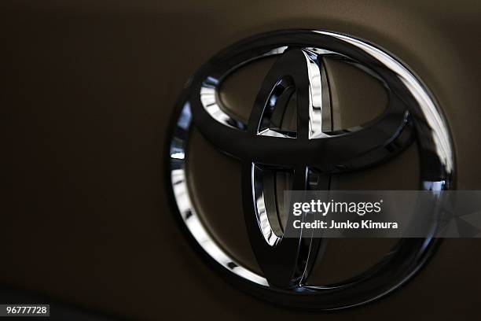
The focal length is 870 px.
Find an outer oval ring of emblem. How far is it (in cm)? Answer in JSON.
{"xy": [306, 145], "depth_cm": 31.7}
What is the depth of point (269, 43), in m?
0.328
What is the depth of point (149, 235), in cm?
35.6
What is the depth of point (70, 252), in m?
0.374
